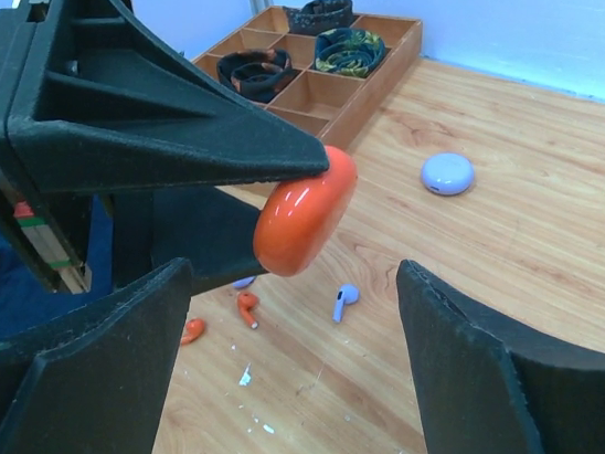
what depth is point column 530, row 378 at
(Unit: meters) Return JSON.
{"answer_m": 0.061}
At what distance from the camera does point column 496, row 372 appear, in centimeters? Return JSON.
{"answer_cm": 7.3}
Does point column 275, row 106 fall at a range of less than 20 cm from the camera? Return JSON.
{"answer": false}
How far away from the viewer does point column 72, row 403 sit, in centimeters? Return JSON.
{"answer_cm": 7.8}
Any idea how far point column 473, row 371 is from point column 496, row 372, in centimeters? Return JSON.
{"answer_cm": 1.1}
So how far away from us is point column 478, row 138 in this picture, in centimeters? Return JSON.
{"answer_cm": 46.7}
